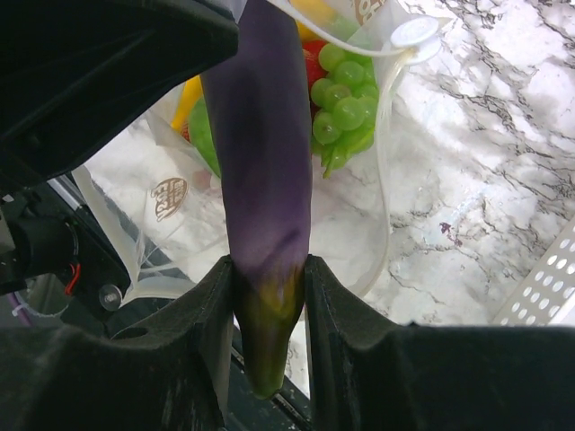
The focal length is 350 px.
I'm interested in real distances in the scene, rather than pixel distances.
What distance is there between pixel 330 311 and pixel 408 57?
0.665ft

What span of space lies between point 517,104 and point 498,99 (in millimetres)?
15

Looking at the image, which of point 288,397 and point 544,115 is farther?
point 288,397

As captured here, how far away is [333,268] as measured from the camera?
328 millimetres

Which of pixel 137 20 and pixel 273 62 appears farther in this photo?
pixel 273 62

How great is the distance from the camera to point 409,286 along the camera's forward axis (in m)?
0.31

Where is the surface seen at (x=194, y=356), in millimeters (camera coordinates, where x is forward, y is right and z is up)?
(65, -18, -25)

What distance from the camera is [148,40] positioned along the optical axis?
96 mm

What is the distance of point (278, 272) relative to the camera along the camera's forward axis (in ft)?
0.41

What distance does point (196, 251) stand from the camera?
1.190 feet

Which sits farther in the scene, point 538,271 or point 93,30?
point 538,271

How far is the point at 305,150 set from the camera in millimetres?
141

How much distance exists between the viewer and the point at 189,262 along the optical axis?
1.200ft

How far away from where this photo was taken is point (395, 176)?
0.31 m

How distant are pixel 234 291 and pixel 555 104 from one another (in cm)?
30.2

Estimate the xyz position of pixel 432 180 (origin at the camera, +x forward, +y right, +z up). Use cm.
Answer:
(30.0, 12.2, 3.3)

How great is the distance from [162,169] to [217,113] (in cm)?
24.9

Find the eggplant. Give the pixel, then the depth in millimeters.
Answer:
(265, 162), 132 millimeters
